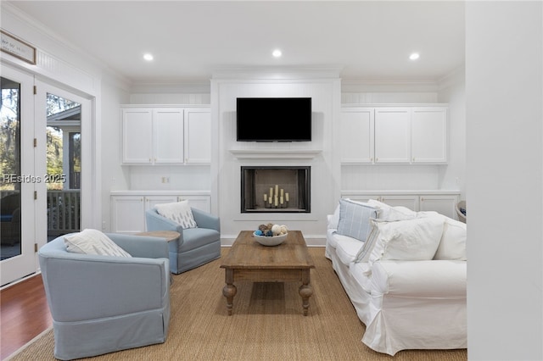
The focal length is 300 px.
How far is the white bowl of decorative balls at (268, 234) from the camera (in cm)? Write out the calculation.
Opposite edges: (252, 233), (287, 235)
Actual size ≈ 35.0 cm
Apparent size = √((287 - 252)² + (235 - 233)²) = 35 px
Distance = focal length · actual size / apparent size = 300 · 35.0 / 35 = 300.0 cm
